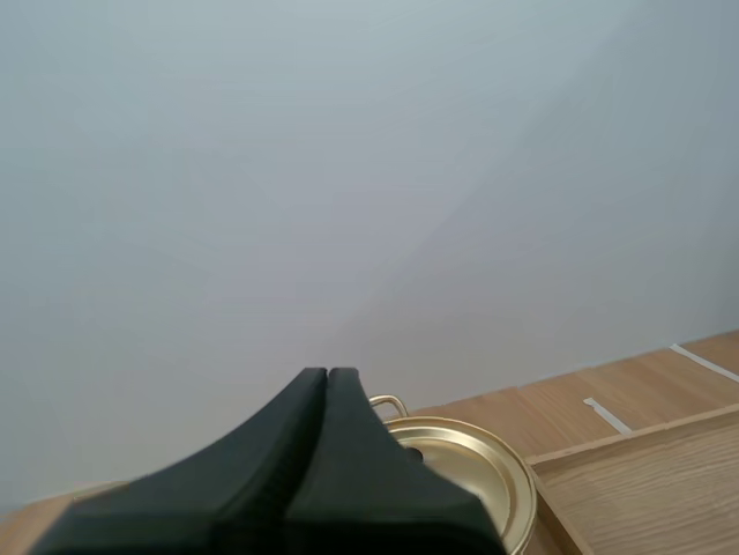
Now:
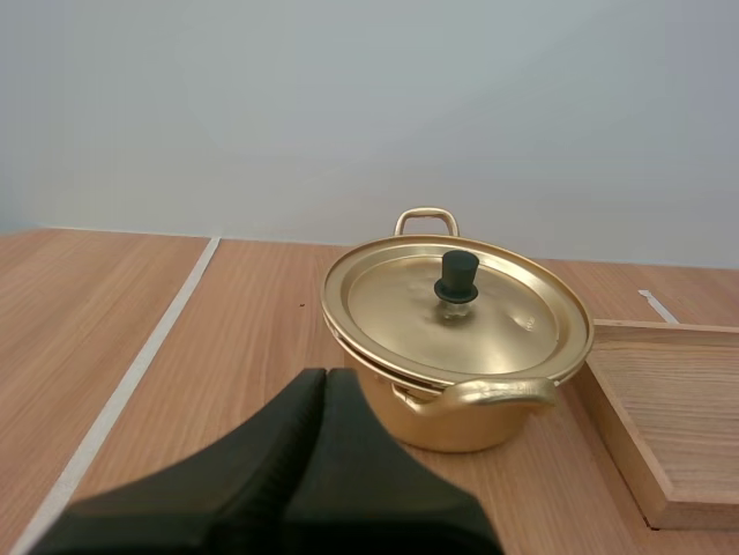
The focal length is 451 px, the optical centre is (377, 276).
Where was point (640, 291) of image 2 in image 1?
[585, 401]
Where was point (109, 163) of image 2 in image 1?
[80, 421]
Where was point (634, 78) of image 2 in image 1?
[512, 233]
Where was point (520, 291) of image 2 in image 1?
[469, 461]
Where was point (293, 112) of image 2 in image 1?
[240, 335]
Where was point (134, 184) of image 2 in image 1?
[107, 433]
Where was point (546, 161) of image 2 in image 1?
[467, 312]
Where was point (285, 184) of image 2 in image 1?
[247, 394]
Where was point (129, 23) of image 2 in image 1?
[85, 304]
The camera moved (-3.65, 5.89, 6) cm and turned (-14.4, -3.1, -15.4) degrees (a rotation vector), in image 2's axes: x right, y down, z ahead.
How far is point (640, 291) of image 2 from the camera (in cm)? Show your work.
Same point in image 1: (585, 401)
Lens distortion: small
Corrected for the turn = (585, 401) rotated by (14.4, 3.1, 15.4) degrees = (578, 339)
Disparity in x = 578 - 640 = -62 px
Pixels from centre = 578 - 377 = 201 px
Depth = (focal length * move right - pixels from centre * move ahead) / disparity = (451 * (-3.65) - 201 * 6) / (-62) = (-1646.15 - 1206) / (-62) = -2852.15 / (-62) = 46.0 cm
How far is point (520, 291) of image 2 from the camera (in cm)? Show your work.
Same point in image 1: (469, 461)
Lens distortion: small
Corrected for the turn = (469, 461) rotated by (14.4, 3.1, 15.4) degrees = (452, 360)
Disparity in y = 360 - 291 = 69 px
Pixels from centre = 360 - 276 = 84 px
Depth = (focal length * move down - pixels from centre * move ahead) / disparity = (451 * 5.89 - 84 * 6) / 69 = (2656.39 - 504) / 69 = 2152.39 / 69 = 31.2 cm
